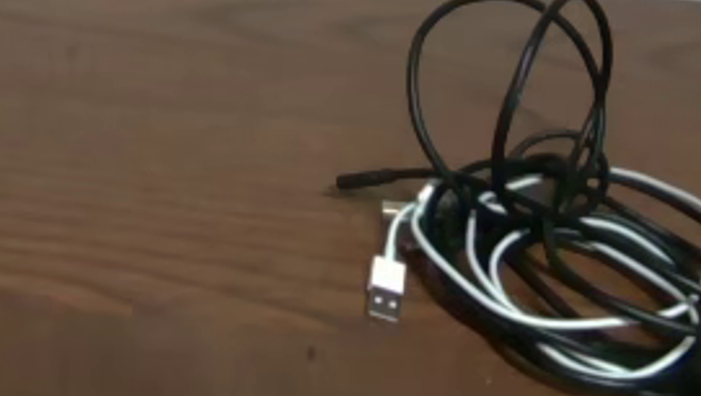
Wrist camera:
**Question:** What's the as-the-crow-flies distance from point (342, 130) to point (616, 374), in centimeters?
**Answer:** 18.2cm

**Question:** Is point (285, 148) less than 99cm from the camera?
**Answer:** yep

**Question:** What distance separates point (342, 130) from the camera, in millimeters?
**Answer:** 431mm

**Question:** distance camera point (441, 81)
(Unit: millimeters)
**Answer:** 482mm

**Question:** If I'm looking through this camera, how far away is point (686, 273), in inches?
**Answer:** 14.0in

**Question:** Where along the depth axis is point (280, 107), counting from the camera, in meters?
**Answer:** 0.441m

